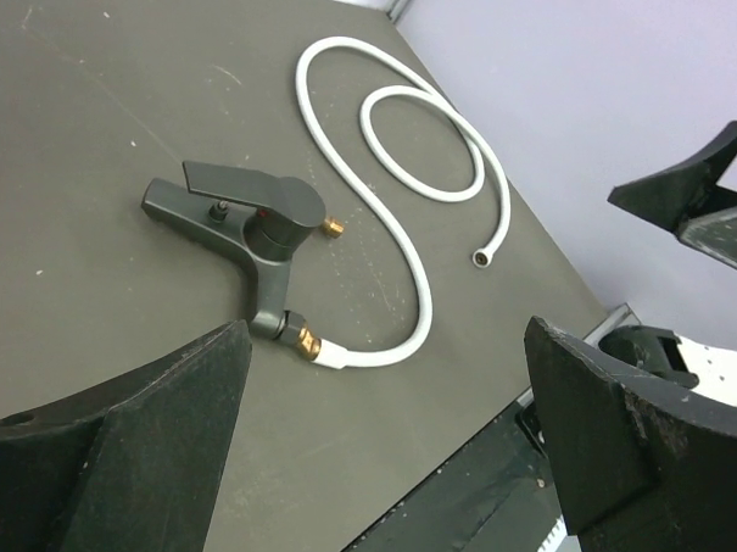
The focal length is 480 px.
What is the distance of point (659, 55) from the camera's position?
0.663 metres

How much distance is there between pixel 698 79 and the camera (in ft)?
2.096

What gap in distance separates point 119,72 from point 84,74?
3.6 centimetres

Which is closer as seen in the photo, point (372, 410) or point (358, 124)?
point (372, 410)

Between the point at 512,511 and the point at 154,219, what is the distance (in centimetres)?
42.4

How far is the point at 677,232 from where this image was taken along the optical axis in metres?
0.291

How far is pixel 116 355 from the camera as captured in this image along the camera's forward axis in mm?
349

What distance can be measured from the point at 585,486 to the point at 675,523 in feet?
0.108

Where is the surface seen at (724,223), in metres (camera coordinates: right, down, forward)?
(0.220, -0.032, 0.284)

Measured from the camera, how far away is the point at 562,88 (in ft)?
2.531

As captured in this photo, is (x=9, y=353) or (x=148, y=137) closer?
(x=9, y=353)

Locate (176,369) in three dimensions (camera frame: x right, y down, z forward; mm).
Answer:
(-41, 20, 104)

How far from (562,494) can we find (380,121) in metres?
0.642

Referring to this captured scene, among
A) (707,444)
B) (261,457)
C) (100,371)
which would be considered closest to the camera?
(707,444)

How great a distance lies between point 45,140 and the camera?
408 mm

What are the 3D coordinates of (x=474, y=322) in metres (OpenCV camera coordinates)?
(0.128, 0.056, 0.571)

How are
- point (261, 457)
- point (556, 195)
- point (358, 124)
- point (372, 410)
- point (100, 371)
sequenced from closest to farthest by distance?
point (100, 371)
point (261, 457)
point (372, 410)
point (358, 124)
point (556, 195)

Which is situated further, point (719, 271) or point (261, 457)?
point (719, 271)

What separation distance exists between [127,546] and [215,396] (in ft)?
0.140

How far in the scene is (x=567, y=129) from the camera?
78.3 cm

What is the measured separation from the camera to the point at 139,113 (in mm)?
475

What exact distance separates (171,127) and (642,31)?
0.661m

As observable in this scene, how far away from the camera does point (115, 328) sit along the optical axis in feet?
1.176
